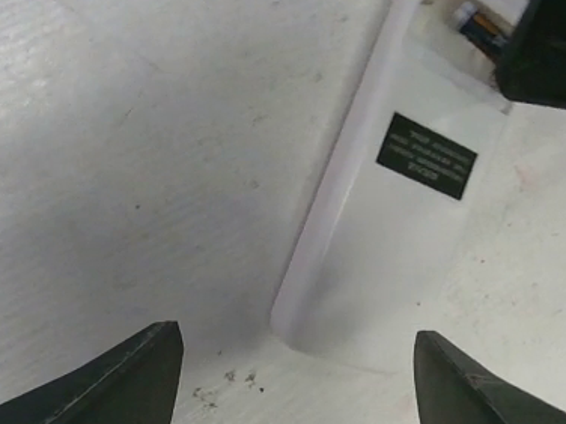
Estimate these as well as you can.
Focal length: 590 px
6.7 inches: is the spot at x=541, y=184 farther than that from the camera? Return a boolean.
True
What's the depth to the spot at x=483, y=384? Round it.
The depth is 4 inches.
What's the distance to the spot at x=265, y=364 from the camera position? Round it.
The spot at x=265, y=364 sits about 8 inches away.
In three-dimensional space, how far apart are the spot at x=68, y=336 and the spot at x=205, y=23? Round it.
Approximately 4 inches.
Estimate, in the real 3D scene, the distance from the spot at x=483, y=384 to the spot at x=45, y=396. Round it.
approx 3 inches
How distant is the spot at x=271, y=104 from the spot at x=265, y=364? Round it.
I get 3 inches.
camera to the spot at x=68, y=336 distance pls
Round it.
Maybe 7 inches.
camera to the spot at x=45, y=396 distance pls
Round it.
It's roughly 4 inches from the lens.
